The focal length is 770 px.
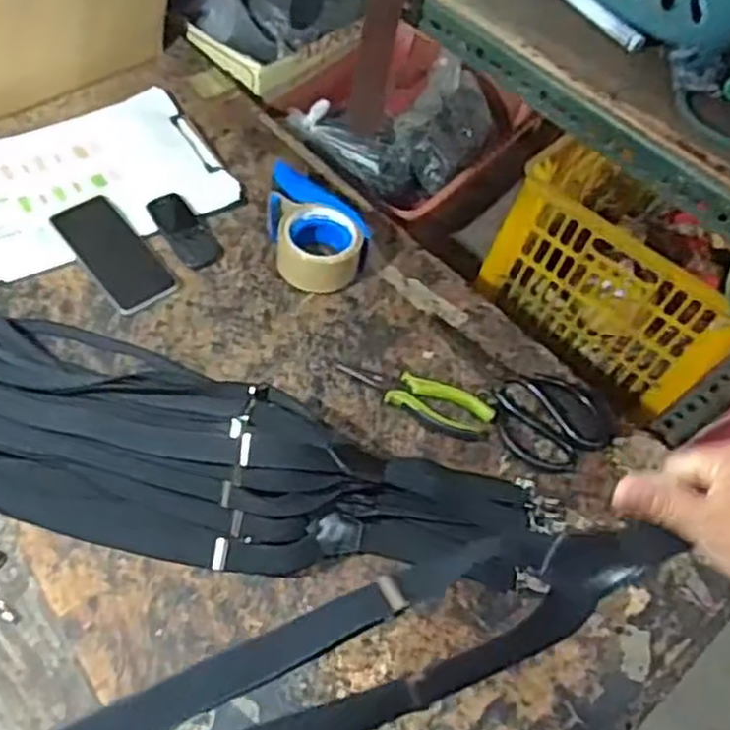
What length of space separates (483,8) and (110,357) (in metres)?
0.496

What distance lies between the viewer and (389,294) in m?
0.882

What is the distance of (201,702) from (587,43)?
0.654 metres

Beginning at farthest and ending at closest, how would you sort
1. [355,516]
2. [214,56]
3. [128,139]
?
[214,56], [128,139], [355,516]

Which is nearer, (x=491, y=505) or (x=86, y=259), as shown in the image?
(x=491, y=505)

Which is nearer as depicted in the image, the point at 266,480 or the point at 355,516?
the point at 266,480

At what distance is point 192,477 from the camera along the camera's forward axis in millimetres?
679

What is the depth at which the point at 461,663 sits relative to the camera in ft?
1.355

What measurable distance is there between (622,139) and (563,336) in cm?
33.9

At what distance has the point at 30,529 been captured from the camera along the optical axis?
65.9 cm

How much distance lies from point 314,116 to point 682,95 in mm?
547

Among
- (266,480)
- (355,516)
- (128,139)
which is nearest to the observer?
(266,480)

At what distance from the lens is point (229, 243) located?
0.896 metres

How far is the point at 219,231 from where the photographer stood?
902 mm

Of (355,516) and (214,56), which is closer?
(355,516)

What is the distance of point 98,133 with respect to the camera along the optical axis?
965 millimetres

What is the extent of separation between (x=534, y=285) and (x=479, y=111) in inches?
14.41

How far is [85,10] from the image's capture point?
2.943 ft

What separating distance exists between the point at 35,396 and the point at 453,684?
456mm

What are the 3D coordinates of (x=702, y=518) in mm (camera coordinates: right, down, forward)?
(180, 83, 439)

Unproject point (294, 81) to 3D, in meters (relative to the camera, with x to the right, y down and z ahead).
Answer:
(-0.104, -0.408, 1.118)

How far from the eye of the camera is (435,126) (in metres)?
1.144

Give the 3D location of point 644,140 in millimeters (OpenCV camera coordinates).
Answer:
(228, -185, 679)
